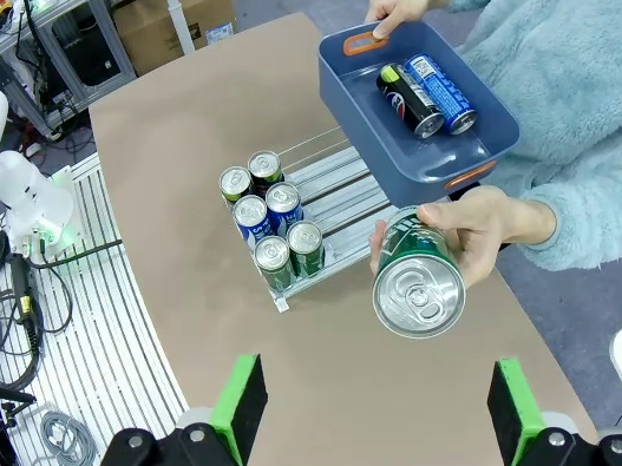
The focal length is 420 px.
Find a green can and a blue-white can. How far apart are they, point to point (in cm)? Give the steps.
Green can: pixel (272, 250), depth ≈ 59.5 cm
Blue-white can: pixel (450, 102), depth ≈ 57.9 cm
Gap across the image ≈ 33.3 cm
Depth gap = 59.5 − 57.9 = 1.6 cm
Total distance = √(gap across the image² + depth gap²) = √(33.3² + 1.6²) = 33.3 cm
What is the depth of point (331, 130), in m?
0.845
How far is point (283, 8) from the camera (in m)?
2.173
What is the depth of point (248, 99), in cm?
86.1
